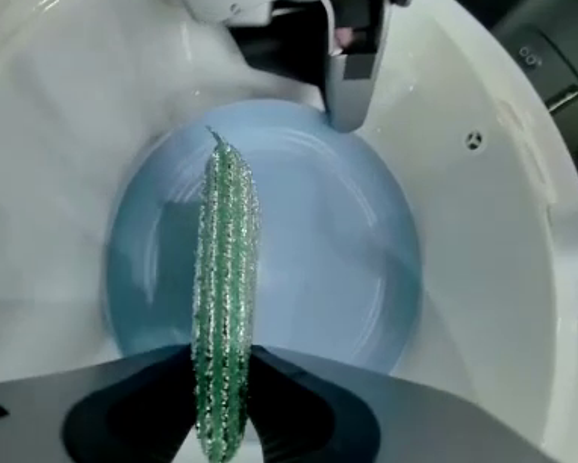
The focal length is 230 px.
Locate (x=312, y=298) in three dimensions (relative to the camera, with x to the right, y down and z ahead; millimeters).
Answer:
(21, 56, 191)

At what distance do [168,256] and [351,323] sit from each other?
0.545 feet

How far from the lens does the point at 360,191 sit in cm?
21.7

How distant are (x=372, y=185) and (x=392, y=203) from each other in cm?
2.7

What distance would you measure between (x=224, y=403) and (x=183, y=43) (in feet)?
0.897

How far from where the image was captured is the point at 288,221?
0.191 meters

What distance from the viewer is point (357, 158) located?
0.696 ft

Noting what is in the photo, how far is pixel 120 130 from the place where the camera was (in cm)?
13.9

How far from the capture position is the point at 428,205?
8.48 inches

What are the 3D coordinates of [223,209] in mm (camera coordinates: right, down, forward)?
(-25, -9, 86)

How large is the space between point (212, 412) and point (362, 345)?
0.166 m

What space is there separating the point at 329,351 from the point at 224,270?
0.507 ft

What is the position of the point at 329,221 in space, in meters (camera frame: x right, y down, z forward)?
(0.035, -0.009, 0.206)

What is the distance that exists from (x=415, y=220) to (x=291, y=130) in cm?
14.8

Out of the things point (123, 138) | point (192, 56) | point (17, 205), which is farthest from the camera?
point (192, 56)

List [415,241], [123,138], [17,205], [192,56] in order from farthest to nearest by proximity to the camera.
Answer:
[415,241], [192,56], [123,138], [17,205]

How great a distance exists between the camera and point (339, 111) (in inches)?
6.39

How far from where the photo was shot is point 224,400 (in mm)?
73

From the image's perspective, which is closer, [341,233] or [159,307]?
[159,307]

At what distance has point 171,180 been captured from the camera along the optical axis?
0.145 metres

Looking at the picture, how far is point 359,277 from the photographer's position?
0.690ft

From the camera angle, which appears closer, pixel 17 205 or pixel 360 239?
pixel 17 205

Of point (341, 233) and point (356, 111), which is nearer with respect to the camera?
point (356, 111)
